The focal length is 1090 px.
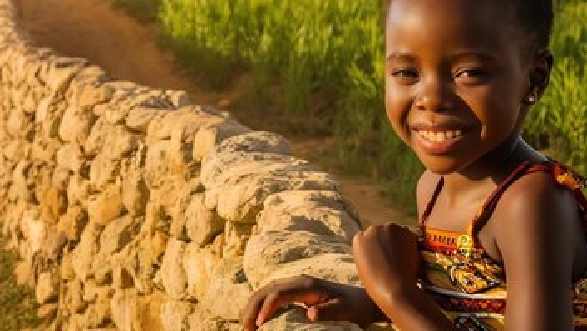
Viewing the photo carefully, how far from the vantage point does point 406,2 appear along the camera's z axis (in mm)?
1766

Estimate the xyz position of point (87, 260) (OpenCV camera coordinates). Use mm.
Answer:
(-1190, 547, 6316)

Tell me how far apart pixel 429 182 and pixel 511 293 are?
48cm

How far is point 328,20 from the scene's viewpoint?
8.77 m

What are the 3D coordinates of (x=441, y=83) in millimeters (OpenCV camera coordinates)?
(237, -131, 1749)

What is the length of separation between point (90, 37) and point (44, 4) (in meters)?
2.84

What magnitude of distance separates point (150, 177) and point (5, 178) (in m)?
4.32

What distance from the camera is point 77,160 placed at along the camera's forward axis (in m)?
6.52

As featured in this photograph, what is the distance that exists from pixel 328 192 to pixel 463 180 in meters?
1.38

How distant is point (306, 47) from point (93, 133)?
92.6 inches

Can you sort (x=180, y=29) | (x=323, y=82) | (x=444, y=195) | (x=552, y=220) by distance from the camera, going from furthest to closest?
(x=180, y=29) → (x=323, y=82) → (x=444, y=195) → (x=552, y=220)

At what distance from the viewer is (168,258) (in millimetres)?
4629

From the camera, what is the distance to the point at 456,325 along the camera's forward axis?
6.15 ft

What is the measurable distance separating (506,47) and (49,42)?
1030cm

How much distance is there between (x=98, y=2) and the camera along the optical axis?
14.4m

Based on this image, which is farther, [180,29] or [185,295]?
[180,29]

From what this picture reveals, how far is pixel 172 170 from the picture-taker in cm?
465

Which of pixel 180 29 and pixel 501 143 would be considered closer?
pixel 501 143

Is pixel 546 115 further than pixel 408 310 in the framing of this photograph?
Yes

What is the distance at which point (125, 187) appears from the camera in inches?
217

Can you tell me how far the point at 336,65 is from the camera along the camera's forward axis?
25.7ft

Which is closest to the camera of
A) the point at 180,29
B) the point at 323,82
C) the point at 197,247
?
the point at 197,247

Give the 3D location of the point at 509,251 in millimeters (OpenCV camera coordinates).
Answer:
(332, 133, 1674)
